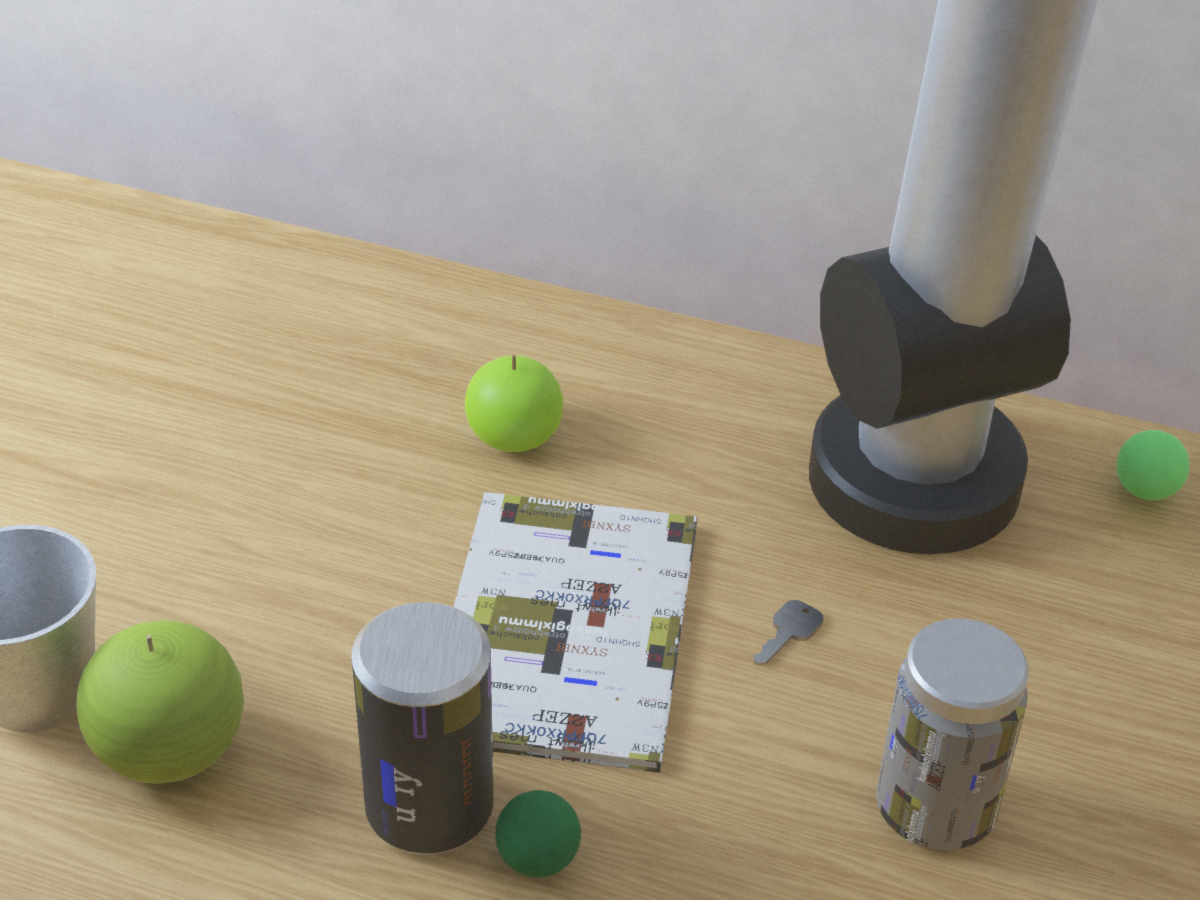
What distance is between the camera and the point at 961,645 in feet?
3.106

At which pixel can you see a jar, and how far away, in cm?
[952,733], 93.1 cm

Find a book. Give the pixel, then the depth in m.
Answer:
[579, 625], 1.093 m

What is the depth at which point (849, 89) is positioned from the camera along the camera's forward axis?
1291 millimetres

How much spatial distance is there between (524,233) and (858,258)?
42.6cm

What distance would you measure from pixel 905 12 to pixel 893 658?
1.388 feet

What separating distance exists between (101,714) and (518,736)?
0.704ft

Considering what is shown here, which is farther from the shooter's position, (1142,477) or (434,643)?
(1142,477)

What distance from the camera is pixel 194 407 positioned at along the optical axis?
123.7 centimetres

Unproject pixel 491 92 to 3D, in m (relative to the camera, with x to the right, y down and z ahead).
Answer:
(-0.077, -0.254, 1.388)

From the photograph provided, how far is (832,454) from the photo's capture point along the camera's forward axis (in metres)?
1.166

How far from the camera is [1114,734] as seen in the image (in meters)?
1.056

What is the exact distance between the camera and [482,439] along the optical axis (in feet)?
3.922

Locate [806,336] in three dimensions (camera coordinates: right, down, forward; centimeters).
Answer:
(15.2, -8.3, 143.3)

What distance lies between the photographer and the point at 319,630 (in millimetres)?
1098

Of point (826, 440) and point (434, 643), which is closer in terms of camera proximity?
point (434, 643)

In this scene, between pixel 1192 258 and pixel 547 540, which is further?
pixel 1192 258

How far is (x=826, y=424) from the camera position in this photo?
1187 mm

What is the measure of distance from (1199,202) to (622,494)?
0.423 meters
